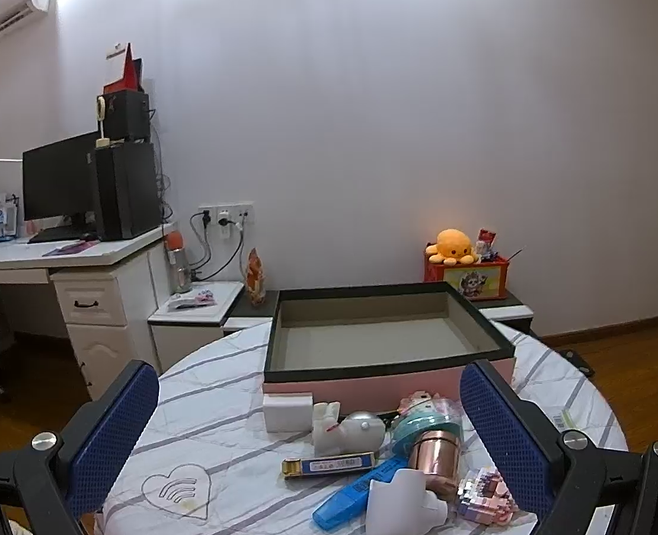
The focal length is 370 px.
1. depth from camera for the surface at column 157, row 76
1327 millimeters
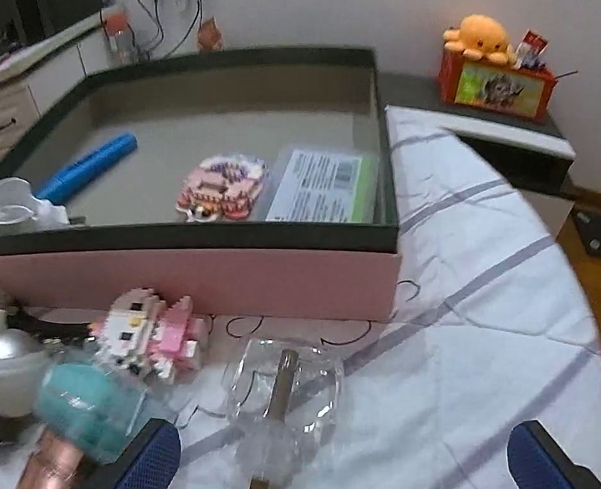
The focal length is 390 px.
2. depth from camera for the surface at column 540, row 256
205 millimeters
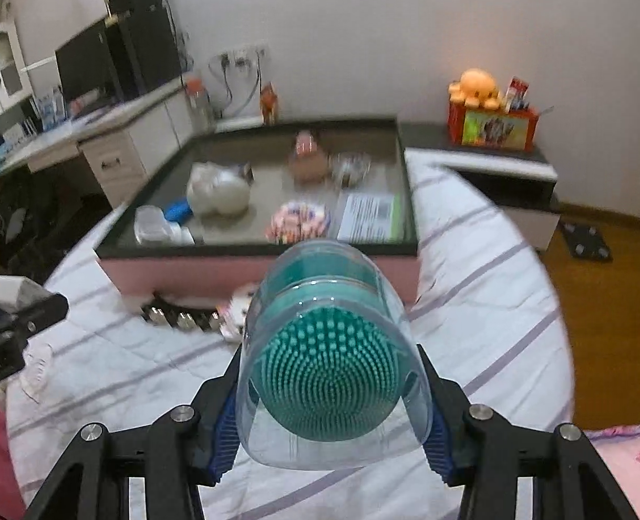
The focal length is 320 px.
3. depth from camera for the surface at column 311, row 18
1003 millimeters
